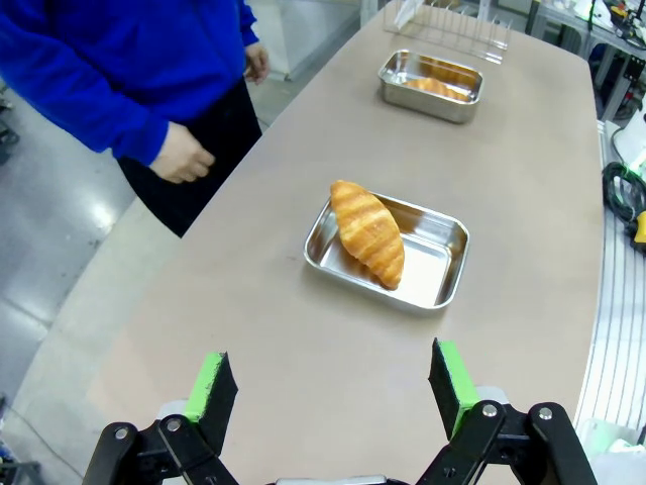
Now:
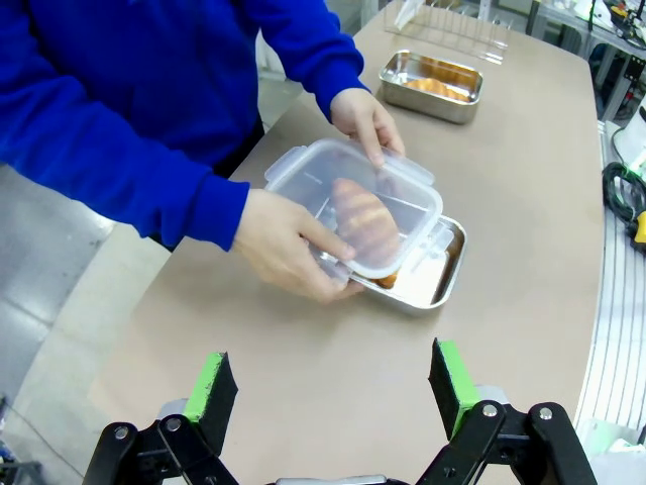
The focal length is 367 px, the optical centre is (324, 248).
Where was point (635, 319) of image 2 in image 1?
[635, 319]
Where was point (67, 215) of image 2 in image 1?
[66, 216]
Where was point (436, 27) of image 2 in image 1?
[436, 27]
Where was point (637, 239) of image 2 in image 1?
[637, 240]
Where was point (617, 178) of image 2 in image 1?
[617, 178]
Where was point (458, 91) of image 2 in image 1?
[458, 91]
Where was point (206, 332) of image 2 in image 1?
[205, 332]
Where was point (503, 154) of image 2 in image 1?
[502, 153]
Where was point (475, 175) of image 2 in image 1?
[475, 174]
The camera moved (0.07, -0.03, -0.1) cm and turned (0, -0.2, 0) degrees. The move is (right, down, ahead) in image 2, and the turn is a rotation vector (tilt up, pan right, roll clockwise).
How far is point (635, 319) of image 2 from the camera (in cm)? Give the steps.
In image 1: (635, 319)
Lens distortion: too large to triangulate
Depth by eye ≈ 52.6 cm
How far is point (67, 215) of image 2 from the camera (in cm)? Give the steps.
In image 1: (66, 216)
Lens distortion: too large to triangulate
Depth by eye ≈ 178.9 cm
